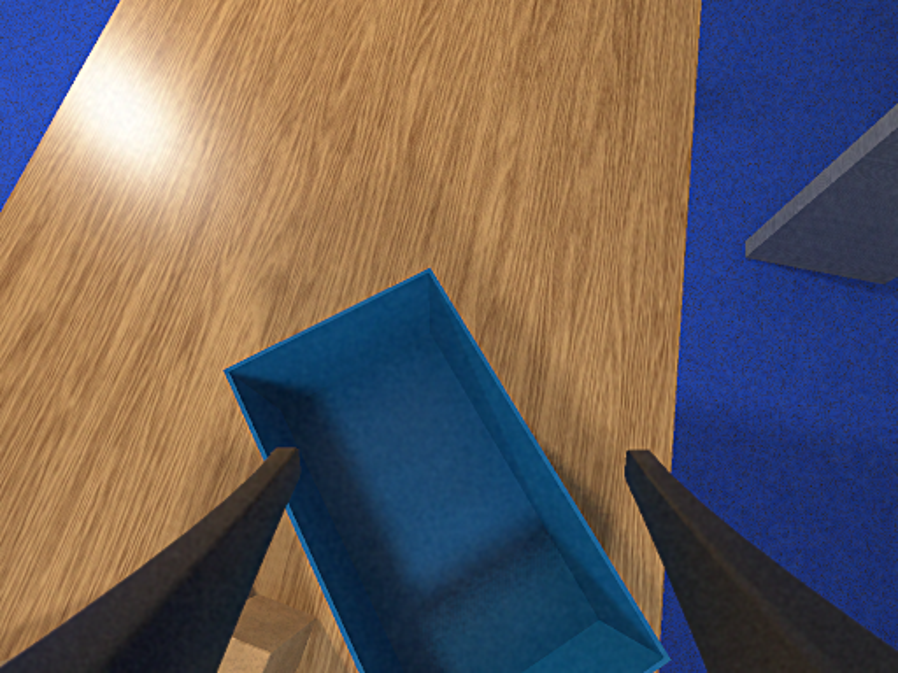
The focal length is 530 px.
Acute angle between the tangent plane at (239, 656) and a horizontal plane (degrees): 0
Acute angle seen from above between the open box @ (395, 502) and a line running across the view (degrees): 60
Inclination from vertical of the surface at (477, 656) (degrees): 90
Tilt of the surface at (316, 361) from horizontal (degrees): 90
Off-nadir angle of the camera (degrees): 19
